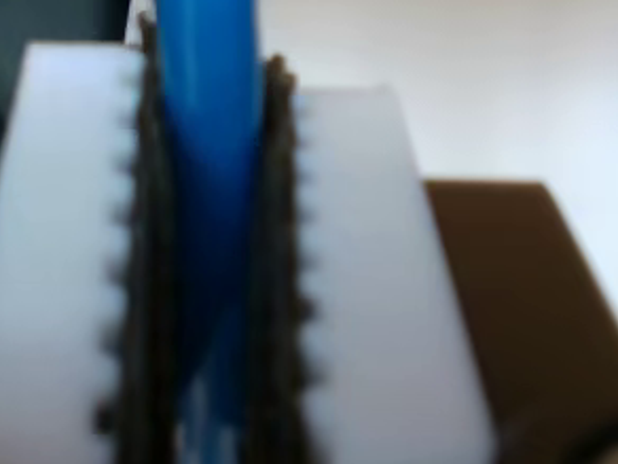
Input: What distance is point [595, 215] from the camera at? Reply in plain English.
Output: Point [595, 215] lies at roughly 165cm from the camera.
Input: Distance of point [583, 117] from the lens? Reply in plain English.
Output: The depth at point [583, 117] is 169cm.
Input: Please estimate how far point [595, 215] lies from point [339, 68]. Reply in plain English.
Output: The actual distance between point [595, 215] and point [339, 68] is close to 38cm.
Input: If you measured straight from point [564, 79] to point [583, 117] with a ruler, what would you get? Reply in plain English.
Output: A string stretched from point [564, 79] to point [583, 117] would measure 6cm.
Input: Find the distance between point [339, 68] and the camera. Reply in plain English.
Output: Point [339, 68] has a depth from the camera of 173cm.
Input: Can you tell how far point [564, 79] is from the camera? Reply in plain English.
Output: From where the picture was taken, point [564, 79] is about 170cm away.
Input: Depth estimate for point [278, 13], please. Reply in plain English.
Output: From the viewpoint of this photo, point [278, 13] is 176cm away.
